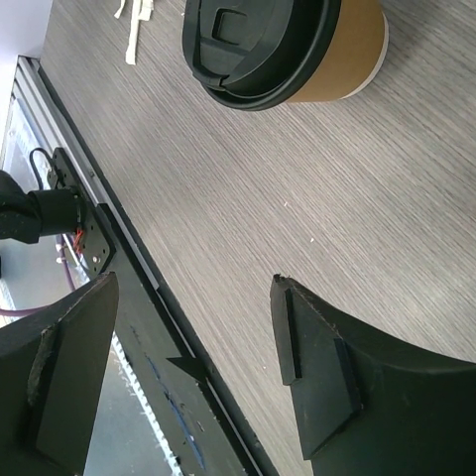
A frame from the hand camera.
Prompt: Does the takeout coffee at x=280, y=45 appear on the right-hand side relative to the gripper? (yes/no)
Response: Yes

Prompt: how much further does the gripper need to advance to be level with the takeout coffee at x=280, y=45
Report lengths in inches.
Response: 3.4 inches.

